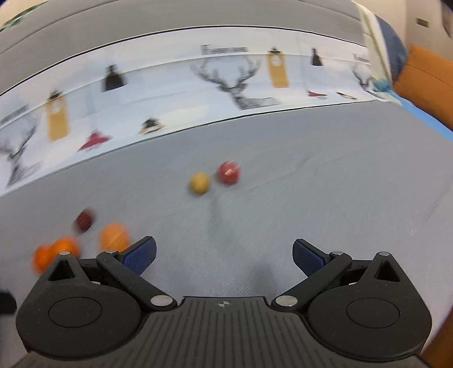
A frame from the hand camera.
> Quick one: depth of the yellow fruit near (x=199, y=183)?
10.5 inches.
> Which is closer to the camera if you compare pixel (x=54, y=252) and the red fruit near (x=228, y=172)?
Pixel (x=54, y=252).
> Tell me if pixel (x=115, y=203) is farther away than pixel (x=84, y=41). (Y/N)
N.
